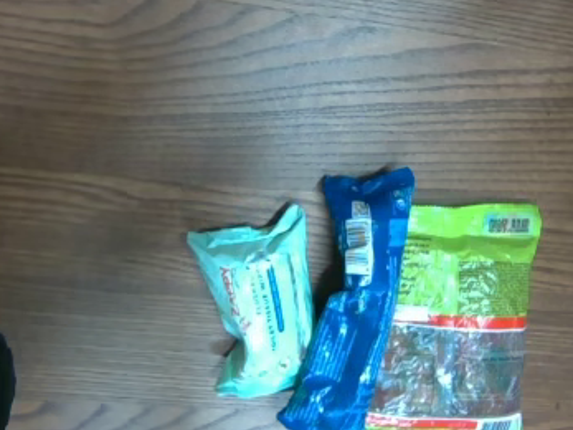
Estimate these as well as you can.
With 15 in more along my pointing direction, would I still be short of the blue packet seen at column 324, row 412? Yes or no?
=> No.
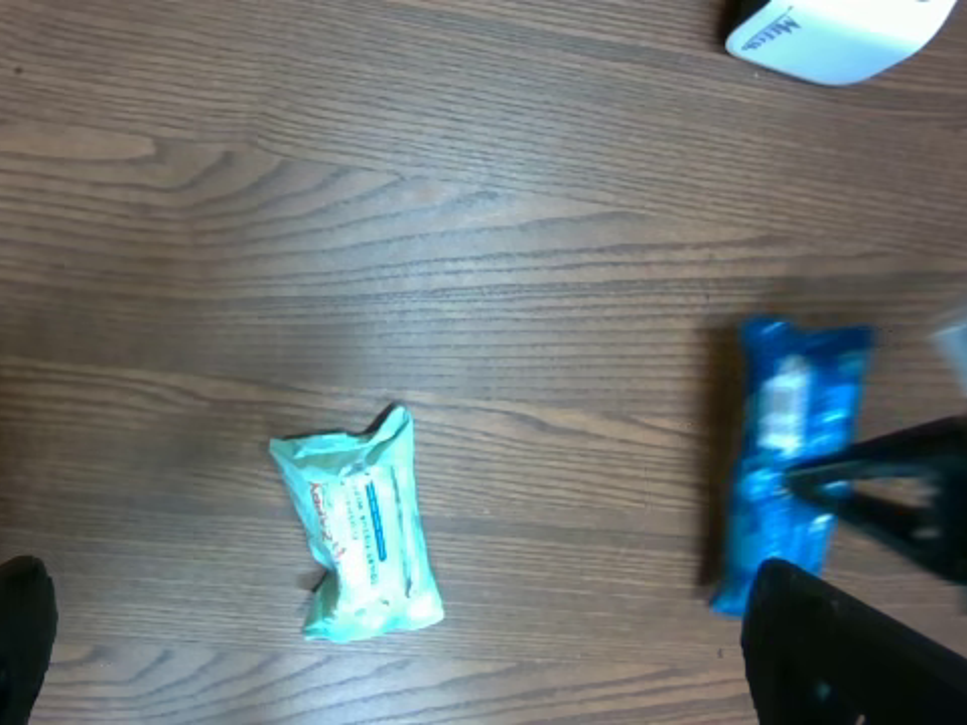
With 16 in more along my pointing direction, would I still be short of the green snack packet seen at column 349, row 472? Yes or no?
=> No.
